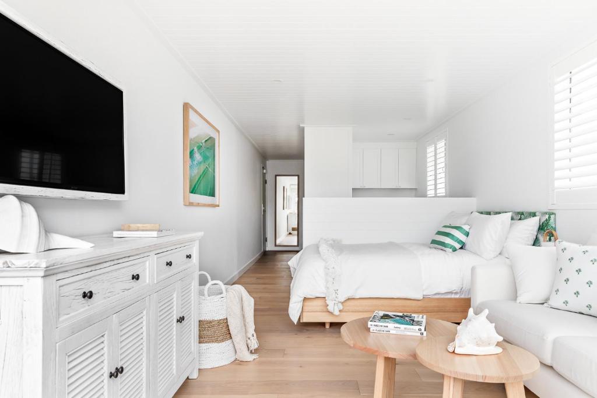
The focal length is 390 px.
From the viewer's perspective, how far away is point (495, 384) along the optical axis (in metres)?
2.33

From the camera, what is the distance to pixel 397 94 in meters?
4.39

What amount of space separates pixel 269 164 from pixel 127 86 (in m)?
7.44

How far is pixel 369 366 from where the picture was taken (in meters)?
2.57

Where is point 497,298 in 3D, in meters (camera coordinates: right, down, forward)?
(1.35, 0.68, 2.61)

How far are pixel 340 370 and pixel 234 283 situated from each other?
10.1ft

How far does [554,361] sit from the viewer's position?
70.2 inches

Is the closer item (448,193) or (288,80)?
(288,80)

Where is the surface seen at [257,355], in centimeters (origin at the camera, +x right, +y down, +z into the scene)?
(-29, 111, 273)

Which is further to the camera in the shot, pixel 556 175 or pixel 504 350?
pixel 556 175

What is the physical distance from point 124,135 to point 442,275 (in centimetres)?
273

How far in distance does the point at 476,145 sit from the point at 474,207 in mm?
750

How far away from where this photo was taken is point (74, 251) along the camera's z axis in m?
1.21

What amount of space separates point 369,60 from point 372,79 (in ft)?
1.67

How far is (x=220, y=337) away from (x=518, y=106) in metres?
3.40

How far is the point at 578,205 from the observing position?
9.36ft

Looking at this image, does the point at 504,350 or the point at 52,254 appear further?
the point at 504,350

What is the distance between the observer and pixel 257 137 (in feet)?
22.4

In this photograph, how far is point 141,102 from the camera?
2578mm

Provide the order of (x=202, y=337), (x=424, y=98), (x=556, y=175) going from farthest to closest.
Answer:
(x=424, y=98) → (x=556, y=175) → (x=202, y=337)

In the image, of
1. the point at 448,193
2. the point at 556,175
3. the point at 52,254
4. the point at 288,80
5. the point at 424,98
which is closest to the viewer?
the point at 52,254

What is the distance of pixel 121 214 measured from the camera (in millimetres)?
2275

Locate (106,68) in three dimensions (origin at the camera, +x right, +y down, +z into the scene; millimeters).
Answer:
(-1069, -729, 2148)
